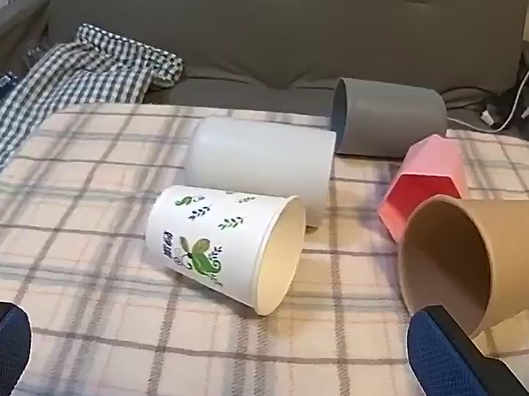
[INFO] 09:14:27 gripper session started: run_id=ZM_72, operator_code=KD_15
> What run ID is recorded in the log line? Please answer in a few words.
The run ID is ZM_72
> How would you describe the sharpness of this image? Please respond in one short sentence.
The image is slightly soft, although the main objects remain clearly recognisable.
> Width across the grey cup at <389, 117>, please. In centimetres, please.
roughly 6.9 cm
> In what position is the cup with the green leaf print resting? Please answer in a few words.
Lying on its side
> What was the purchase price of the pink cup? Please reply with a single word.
Unknown
